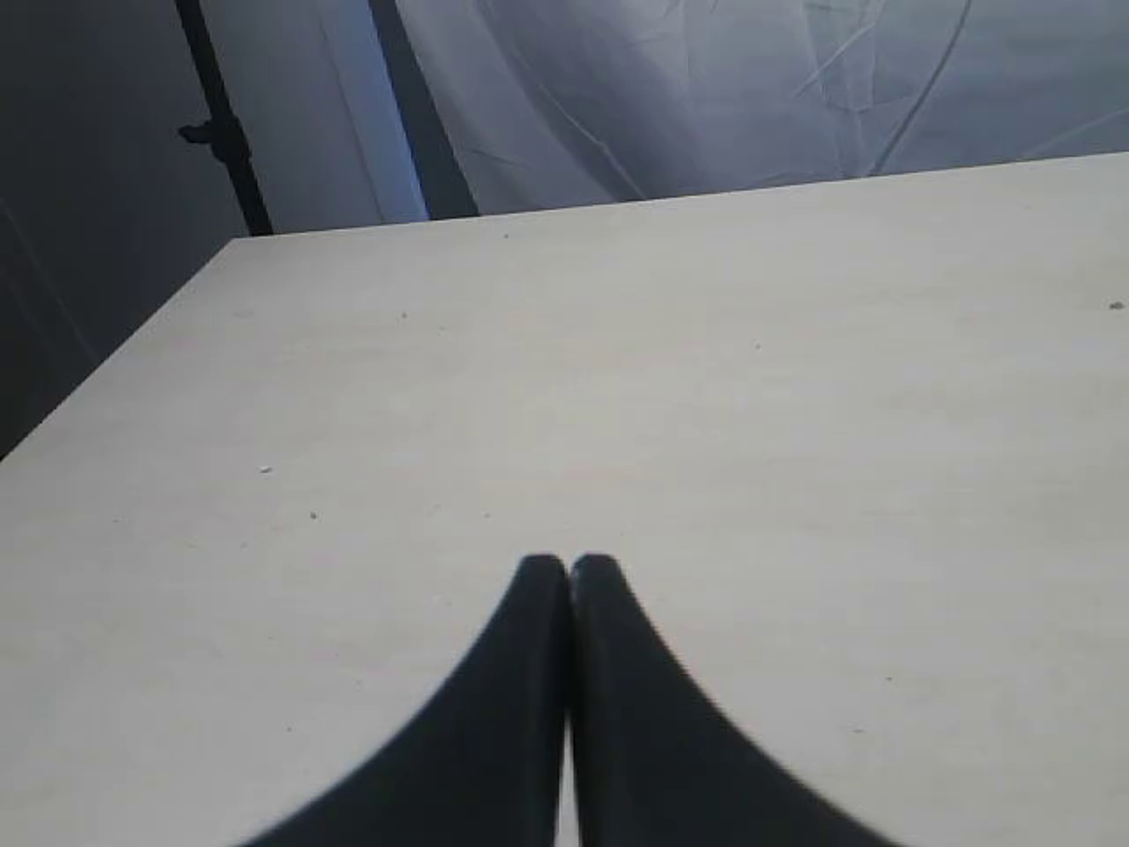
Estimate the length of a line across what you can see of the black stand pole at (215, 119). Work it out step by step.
Actual size ≈ 5.0 cm
Edge pixels: (181, 132), (234, 113)
Size in the image = √((234 − 181)² + (132 − 113)²) = 56 px
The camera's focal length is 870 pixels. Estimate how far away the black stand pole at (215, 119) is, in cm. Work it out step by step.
Distance = focal length × actual size ÷ size in the image = 870 × 5.0 ÷ 56 = 77.7 cm
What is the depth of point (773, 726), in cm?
29.1
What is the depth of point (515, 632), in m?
0.093
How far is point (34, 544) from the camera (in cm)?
44.0
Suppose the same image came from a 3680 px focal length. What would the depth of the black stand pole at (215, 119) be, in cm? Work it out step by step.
Distance = focal length × actual size ÷ size in the image = 3680 × 5.0 ÷ 56 = 328.6 cm
